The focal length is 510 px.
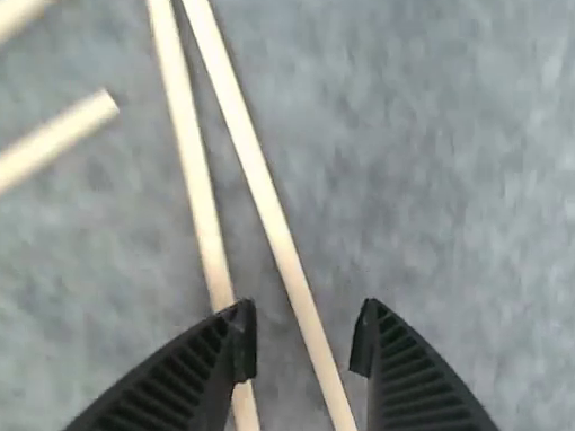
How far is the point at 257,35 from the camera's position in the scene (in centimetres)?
13.9

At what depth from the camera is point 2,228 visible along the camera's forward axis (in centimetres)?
12.0

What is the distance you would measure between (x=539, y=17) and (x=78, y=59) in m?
0.140

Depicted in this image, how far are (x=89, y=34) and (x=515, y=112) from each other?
12.8cm

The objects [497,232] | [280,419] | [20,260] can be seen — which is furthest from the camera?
[497,232]

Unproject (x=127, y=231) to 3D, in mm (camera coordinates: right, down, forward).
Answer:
(-40, 4, 129)

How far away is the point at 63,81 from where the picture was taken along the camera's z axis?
12.3cm

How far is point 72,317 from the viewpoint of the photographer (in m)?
0.125

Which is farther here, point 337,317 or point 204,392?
point 337,317

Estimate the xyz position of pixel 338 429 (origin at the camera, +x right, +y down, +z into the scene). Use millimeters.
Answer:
(15, 63, 149)

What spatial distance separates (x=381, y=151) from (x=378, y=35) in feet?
0.109

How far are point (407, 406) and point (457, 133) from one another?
9.4 centimetres

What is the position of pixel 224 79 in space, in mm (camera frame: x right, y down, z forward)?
(-17, -36, 136)

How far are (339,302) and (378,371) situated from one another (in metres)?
0.045

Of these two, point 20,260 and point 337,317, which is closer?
point 20,260

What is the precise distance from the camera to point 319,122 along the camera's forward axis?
5.71 inches

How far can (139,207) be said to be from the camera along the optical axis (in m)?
0.129

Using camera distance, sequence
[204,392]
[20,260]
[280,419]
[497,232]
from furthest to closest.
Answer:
[497,232], [280,419], [20,260], [204,392]

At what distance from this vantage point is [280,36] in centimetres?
14.1

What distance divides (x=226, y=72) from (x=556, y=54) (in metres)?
0.110

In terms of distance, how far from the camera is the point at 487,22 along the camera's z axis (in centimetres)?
16.2

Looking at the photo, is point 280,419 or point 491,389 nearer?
point 280,419

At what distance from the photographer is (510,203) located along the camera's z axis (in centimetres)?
16.6
